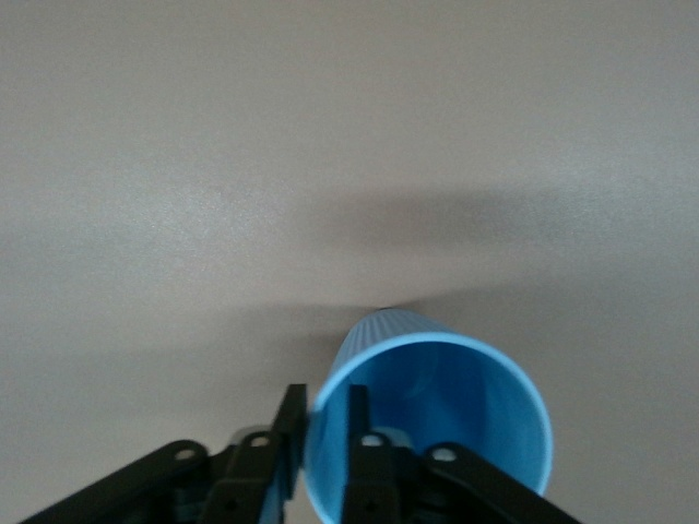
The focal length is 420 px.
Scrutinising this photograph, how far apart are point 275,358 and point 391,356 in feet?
0.207

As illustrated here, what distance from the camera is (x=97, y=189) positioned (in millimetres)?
219

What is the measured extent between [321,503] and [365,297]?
0.382 ft

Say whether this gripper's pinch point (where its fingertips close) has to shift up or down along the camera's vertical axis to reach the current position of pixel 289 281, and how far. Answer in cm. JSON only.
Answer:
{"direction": "up", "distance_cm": 5.5}

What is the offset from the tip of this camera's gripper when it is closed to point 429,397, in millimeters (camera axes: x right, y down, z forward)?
(51, 7, 57)

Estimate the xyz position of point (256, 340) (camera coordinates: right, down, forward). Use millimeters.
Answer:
(-53, 40, 230)

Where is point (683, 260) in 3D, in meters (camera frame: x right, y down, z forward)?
(0.184, -0.004, 0.234)

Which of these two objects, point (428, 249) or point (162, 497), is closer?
point (162, 497)

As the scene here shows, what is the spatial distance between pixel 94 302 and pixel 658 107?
31.9 centimetres

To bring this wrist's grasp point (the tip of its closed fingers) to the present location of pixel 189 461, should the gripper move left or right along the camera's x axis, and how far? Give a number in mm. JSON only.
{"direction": "left", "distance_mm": 31}

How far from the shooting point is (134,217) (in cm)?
22.1

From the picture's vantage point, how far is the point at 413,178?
0.224 metres

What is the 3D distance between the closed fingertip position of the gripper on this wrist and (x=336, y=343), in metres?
0.071

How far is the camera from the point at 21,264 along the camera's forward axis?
222 mm

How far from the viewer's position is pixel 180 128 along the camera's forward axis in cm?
21.7

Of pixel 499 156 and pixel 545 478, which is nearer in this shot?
pixel 545 478

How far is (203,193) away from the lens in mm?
221

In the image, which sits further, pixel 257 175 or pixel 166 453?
pixel 257 175

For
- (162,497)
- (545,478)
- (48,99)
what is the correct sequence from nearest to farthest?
(162,497)
(545,478)
(48,99)

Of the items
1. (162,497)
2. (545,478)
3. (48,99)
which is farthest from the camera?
(48,99)

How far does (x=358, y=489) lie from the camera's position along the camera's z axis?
0.298 ft

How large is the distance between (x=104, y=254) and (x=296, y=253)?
4.01 inches

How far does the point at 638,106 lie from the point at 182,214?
24.9 cm

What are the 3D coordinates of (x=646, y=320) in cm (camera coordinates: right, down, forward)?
(16.5, 3.0, 23.7)

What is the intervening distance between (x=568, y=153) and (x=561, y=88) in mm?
34

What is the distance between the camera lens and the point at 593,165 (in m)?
0.227

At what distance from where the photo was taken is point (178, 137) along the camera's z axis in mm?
218
